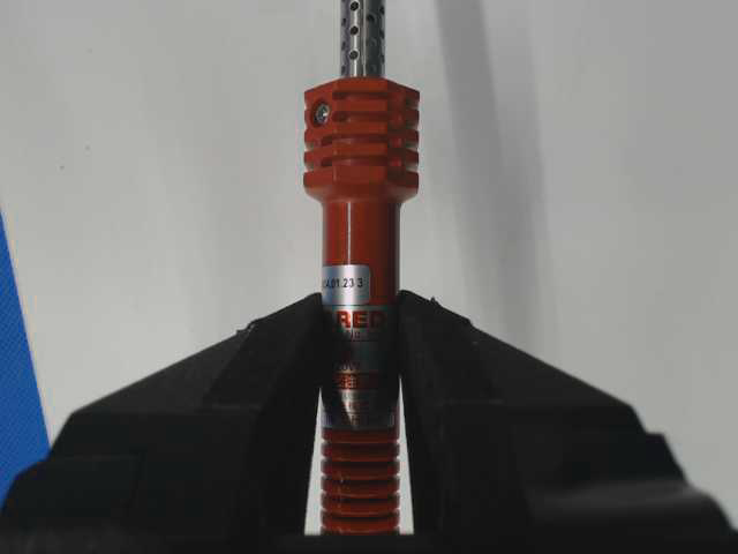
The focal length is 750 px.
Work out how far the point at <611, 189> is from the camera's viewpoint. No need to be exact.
Somewhere near 22 cm.

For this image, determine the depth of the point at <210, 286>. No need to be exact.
22 cm from the camera.

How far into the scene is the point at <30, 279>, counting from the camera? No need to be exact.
It's about 22 cm away.

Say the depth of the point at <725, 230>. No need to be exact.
About 23 cm from the camera.

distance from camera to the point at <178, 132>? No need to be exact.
I'd say 21 cm.

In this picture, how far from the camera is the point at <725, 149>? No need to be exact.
The point at <725, 149> sits about 22 cm away.

